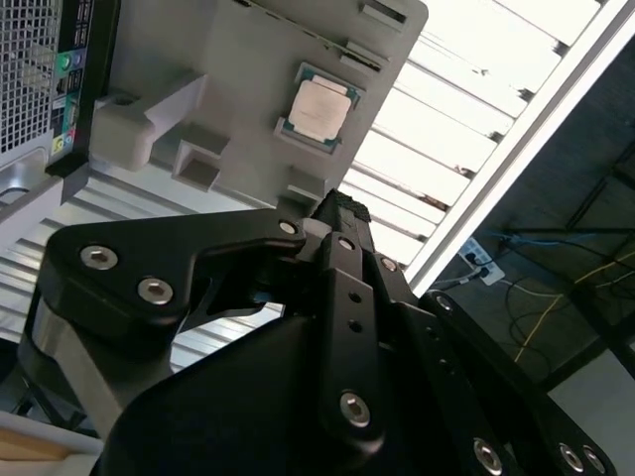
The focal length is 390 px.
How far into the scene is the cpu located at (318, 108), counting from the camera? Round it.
Depth: 0.32 m.
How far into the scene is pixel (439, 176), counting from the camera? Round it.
Depth: 0.37 m.
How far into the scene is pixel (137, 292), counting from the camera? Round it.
Depth: 0.07 m.
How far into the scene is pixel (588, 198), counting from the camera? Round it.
Depth: 1.22 m.
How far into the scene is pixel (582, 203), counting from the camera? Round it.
Depth: 1.24 m.
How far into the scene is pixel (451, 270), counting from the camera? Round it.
Depth: 1.39 m.
